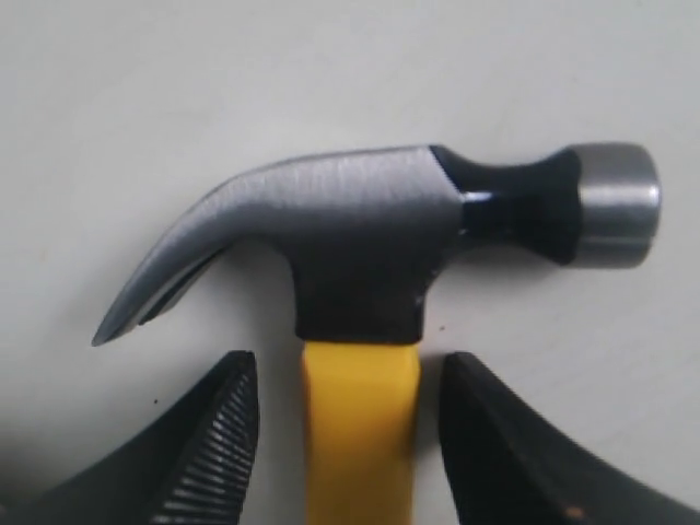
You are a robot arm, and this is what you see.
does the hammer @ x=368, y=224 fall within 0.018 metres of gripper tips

No.

